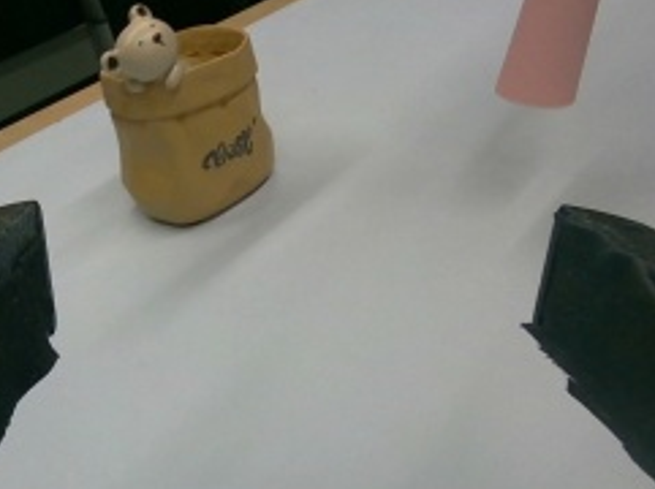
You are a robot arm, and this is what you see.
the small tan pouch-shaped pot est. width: 0.075 m
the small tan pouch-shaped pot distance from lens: 0.280 m
